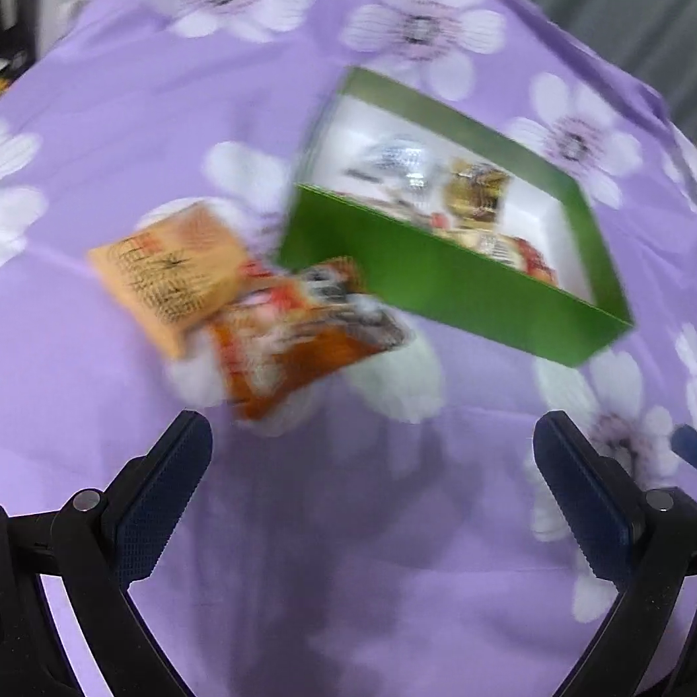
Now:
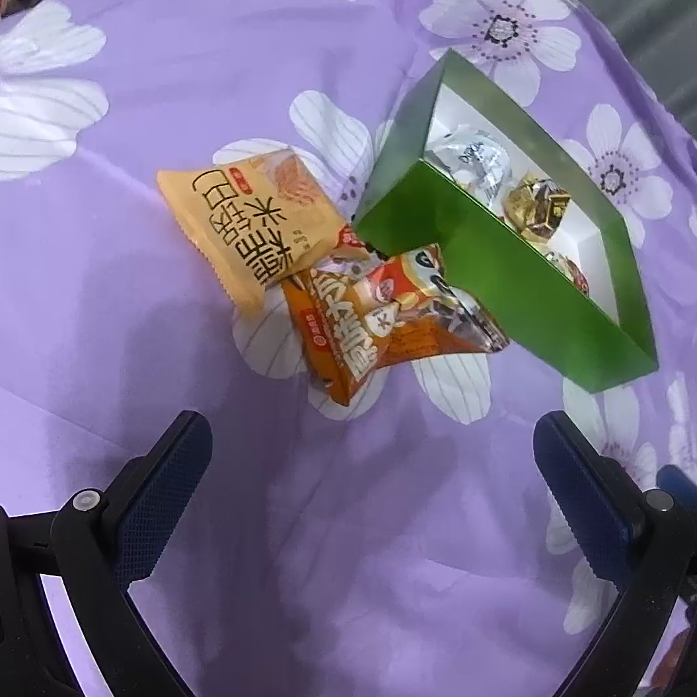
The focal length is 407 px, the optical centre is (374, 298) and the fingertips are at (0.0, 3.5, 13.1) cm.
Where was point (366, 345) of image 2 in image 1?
[271, 363]
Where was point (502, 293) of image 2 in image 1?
[440, 289]
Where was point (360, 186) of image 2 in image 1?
[281, 218]
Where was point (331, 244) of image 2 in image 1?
[239, 279]
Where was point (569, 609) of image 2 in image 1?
[577, 595]
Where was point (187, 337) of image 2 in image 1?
[131, 383]
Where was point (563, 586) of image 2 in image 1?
[563, 573]
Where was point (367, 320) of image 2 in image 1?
[265, 340]
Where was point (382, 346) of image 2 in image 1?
[289, 362]
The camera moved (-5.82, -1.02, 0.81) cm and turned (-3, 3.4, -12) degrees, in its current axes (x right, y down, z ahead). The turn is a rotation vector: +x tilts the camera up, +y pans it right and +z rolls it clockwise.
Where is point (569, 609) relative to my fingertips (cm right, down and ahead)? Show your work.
In image 1: (577, 595)
Lens distortion: too large to triangulate
Estimated depth ~ 19.9 cm
Right of the camera ~ 13.8 cm
Down from the camera ~ 21.9 cm
From the fingertips = (right, down, depth) - fingertips = (13.8, 21.9, 19.9) - (0.0, 3.5, 13.1) = (13.8, 18.4, 6.8) cm
Is that point where the fingertips would close? no
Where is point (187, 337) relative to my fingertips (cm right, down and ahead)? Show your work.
In image 1: (131, 383)
Lens distortion: too large to triangulate
Estimated depth ~ 15.6 cm
Right of the camera ~ -7.7 cm
Down from the camera ~ 1.6 cm
From the fingertips = (right, down, depth) - fingertips = (-7.7, 1.6, 15.6) - (0.0, 3.5, 13.1) = (-7.7, -1.9, 2.5) cm
Is that point where the fingertips would close? no
